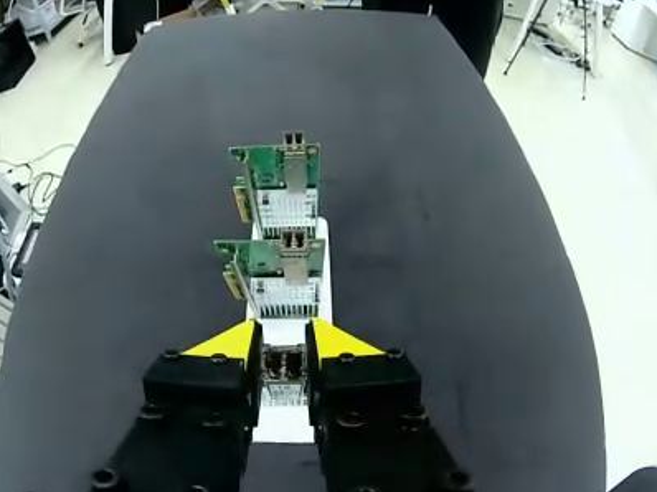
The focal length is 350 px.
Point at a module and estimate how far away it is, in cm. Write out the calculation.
Pixel: (276, 190)
Edges: (235, 190), (319, 182)
Size in pixels = √((319 - 235)² + (190 - 182)²) = 84 px
True size ≈ 6.6 cm
Depth = focal length · true size / size in pixels = 350 · 6.6 / 84 = 27.5 cm
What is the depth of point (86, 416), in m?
0.248
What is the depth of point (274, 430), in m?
0.248
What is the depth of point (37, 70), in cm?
235.1
